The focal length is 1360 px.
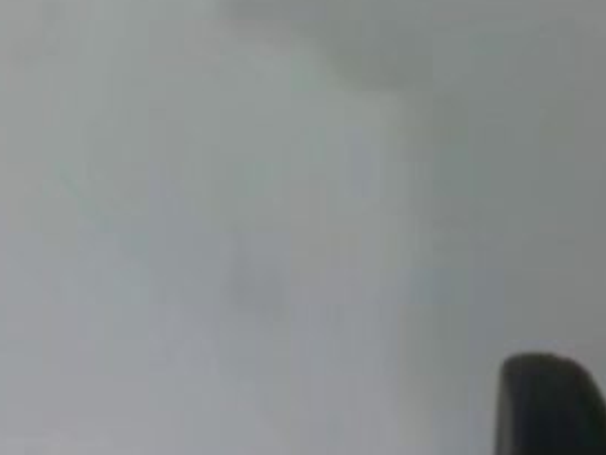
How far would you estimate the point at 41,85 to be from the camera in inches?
15.62

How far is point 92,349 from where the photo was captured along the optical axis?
0.423 metres

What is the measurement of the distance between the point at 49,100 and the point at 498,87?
0.430 feet

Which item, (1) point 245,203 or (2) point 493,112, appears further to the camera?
(1) point 245,203

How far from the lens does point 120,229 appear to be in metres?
0.407

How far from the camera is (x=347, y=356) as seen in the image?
0.404 m

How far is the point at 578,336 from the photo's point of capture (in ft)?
1.265

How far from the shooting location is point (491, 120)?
0.370m

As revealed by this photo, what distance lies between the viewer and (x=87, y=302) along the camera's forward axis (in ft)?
1.370

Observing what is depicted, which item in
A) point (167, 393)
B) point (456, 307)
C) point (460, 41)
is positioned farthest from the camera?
point (167, 393)

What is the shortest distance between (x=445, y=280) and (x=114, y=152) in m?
0.103

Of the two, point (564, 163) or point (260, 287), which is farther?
point (260, 287)

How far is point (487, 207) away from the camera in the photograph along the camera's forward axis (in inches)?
14.92

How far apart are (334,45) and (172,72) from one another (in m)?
0.048

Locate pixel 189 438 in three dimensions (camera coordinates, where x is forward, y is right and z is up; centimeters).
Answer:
(42.6, -3.5, -6.5)

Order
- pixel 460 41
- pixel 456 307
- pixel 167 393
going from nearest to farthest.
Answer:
pixel 460 41, pixel 456 307, pixel 167 393

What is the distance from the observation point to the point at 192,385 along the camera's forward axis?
16.49 inches

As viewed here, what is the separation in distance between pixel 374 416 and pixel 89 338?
0.296 ft

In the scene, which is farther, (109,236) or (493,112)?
(109,236)

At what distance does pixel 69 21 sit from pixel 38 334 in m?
0.101

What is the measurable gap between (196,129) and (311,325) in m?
0.067

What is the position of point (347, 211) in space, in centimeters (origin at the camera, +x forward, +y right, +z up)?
(38.9, 1.3, 0.4)

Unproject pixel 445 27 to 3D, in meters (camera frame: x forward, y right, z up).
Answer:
(0.365, 0.038, 0.054)
